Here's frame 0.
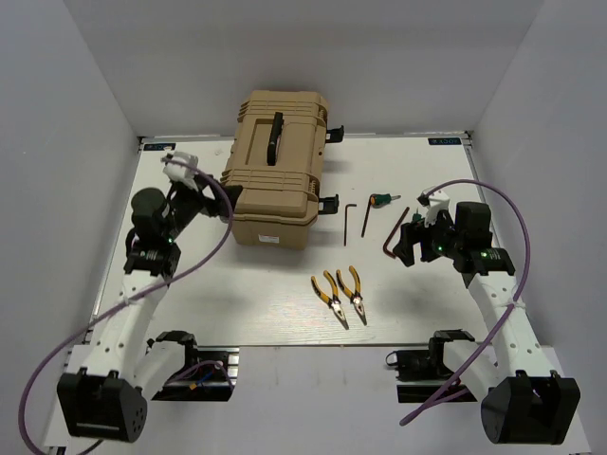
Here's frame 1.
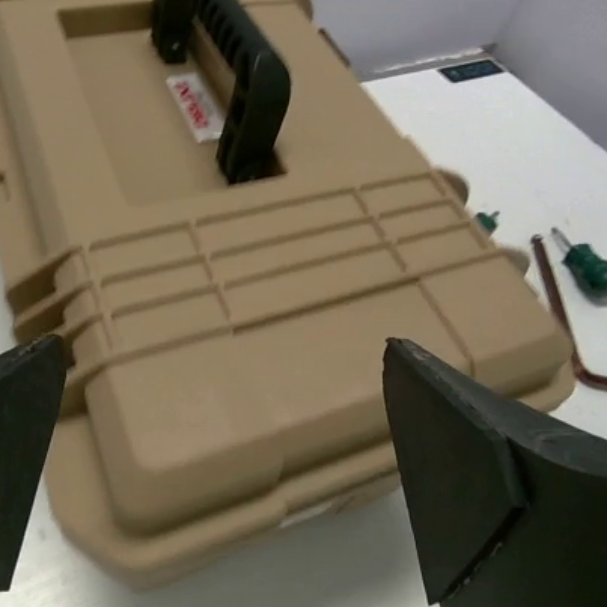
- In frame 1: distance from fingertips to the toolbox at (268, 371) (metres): 0.08
